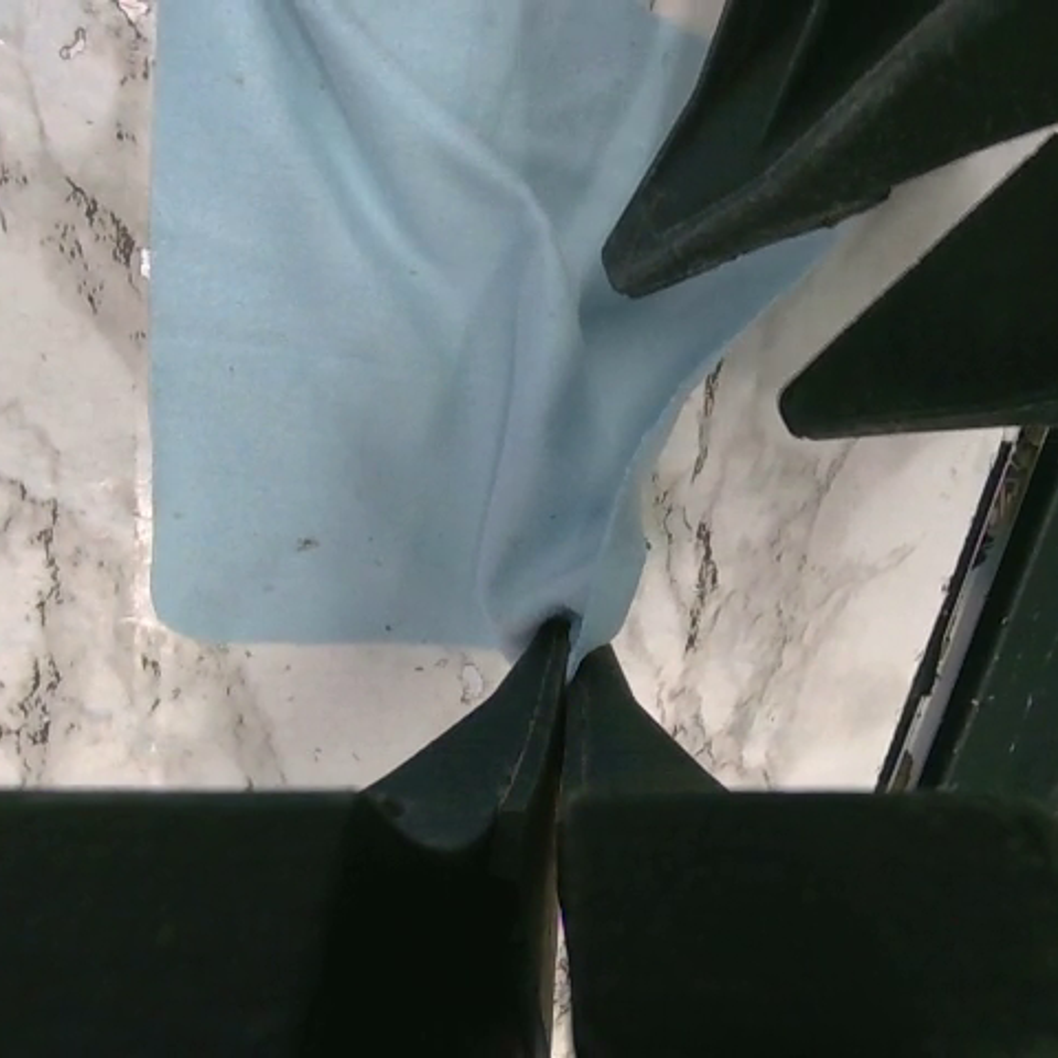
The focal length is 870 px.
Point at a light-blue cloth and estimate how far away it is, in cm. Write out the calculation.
Pixel: (340, 331)
Edge pixels: (150, 335), (735, 335)
Apparent size = 735 - 150 = 585 px
Physical size ≈ 10.3 cm
Depth = focal length * physical size / apparent size = 870 * 10.3 / 585 = 15.3 cm
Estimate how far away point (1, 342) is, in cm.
13.2
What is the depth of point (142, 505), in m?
0.147
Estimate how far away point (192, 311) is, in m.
0.138
